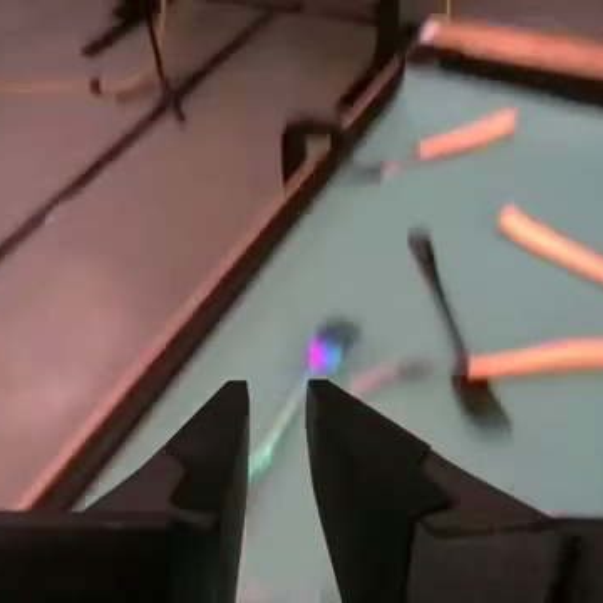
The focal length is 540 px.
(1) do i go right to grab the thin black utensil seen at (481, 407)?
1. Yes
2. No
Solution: 1. Yes
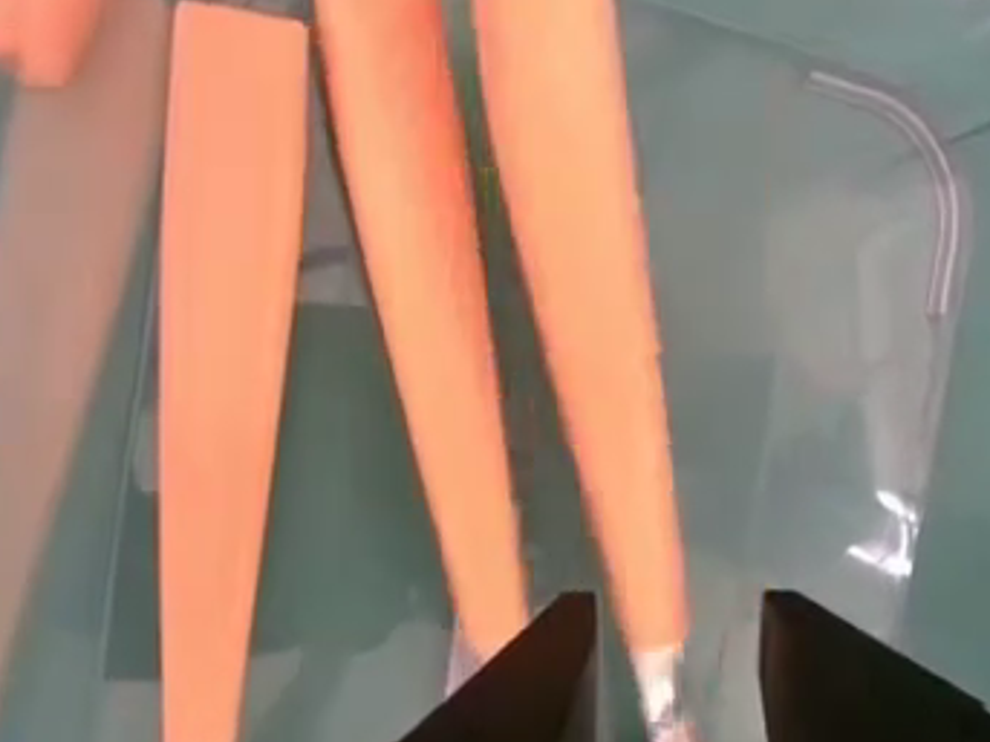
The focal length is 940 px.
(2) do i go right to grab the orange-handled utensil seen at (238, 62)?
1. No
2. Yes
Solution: 1. No
